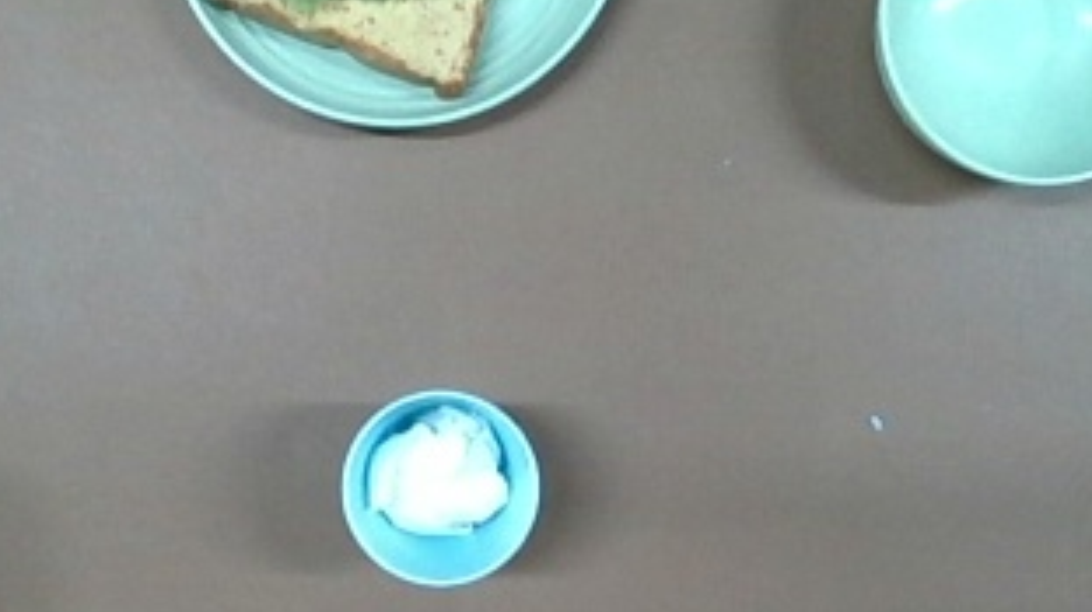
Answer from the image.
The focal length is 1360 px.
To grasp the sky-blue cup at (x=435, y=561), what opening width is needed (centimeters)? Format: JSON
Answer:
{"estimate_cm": 8.3}
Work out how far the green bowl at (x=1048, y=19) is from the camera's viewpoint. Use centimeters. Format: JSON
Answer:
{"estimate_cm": 57.5}
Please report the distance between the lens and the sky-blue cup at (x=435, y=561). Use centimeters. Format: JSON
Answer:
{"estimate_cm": 58.1}
